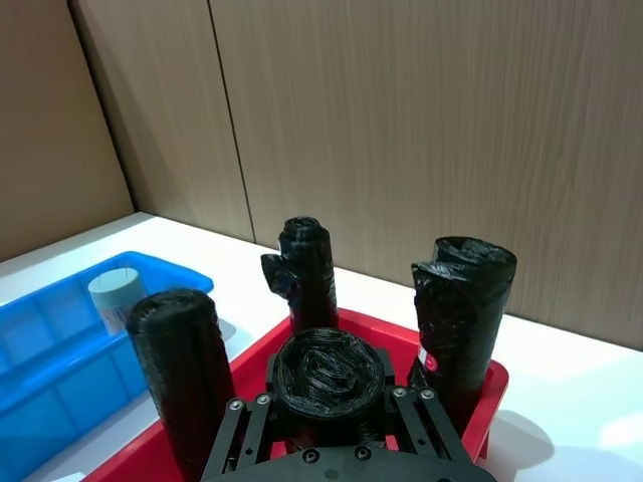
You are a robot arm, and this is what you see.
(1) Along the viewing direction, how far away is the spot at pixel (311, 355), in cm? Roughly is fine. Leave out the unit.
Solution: 15
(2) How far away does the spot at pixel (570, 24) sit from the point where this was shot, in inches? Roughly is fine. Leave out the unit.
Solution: 12
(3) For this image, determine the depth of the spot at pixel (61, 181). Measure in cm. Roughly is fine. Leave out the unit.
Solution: 77
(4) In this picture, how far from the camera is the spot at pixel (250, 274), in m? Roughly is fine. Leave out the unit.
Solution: 0.59
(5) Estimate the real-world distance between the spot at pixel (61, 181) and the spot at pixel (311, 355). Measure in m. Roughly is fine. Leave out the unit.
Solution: 0.82
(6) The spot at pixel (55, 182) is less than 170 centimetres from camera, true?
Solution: yes
